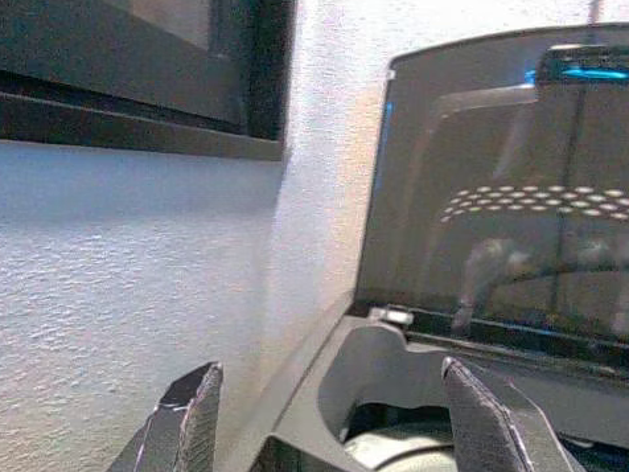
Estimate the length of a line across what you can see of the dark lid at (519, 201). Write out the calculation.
Real size ≈ 29.8 cm
Opposite edges: (519, 33), (519, 351)
Size in the image = 351 - 33 = 318 px
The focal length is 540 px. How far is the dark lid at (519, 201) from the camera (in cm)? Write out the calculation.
Distance from the camera = focal length × real size / size in the image = 540 × 29.8 / 318 = 50.6 cm
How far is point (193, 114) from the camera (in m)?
0.53
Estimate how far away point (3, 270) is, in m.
0.30
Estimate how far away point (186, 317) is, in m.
0.54
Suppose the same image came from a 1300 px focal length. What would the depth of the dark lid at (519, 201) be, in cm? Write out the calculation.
Distance from the camera = focal length × real size / size in the image = 1300 × 29.8 / 318 = 121.8 cm
